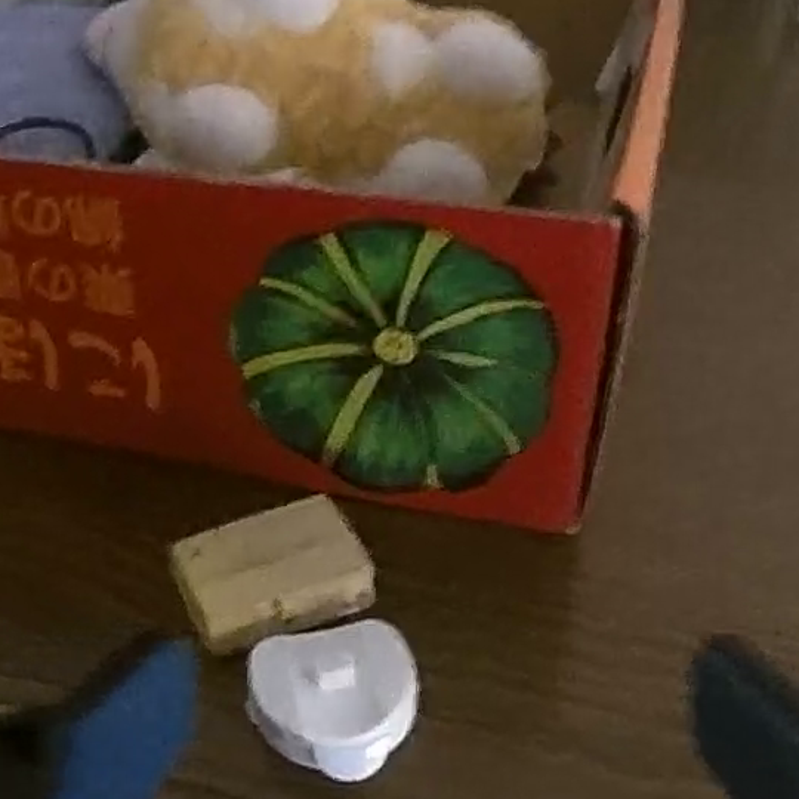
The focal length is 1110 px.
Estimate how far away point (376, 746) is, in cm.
17.1
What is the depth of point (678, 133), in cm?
37.9
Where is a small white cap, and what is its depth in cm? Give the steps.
Position in the image: (330, 703)
Edges: (254, 721), (418, 690)
Size in pixels = √((418 − 254)² + (721 − 690)²) = 167 px
Real size ≈ 2.7 cm
Distance from the camera = focal length × real size / size in pixels = 1110 × 2.7 / 167 = 17.9 cm
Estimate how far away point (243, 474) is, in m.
0.23
